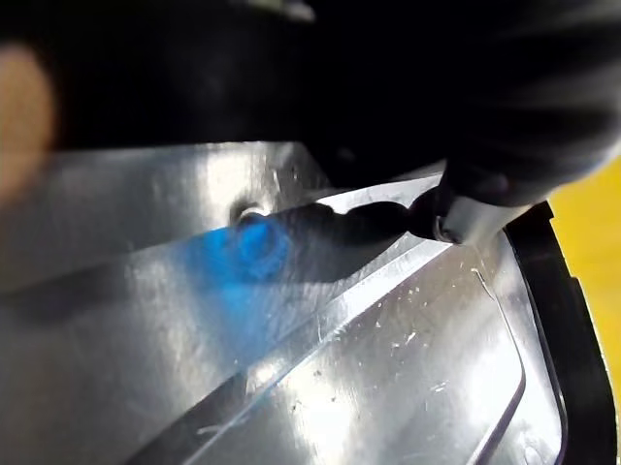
### Estimate depth: pixel 238,314. Use mm. Return JSON.
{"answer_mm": 110}

### How far is pixel 238,314 to pixel 53,139 (mm)? Return JSON.
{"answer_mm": 78}

### In this picture, how far from the camera is pixel 39,250 (mm)? Return JSON.
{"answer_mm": 81}

### How far off is pixel 154,322 from pixel 40,400 (mm)? Return JSON.
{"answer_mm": 32}

### Along the viewing direction, how far away is pixel 154,322 (mm)? Return JSON.
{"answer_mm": 95}

### Ranking pixel 191,263 and pixel 63,269 by distance from the camera, which comes out farther? Return JSON.
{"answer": "pixel 191,263"}

### distance camera pixel 53,139
Use mm. Return JSON.
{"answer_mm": 86}

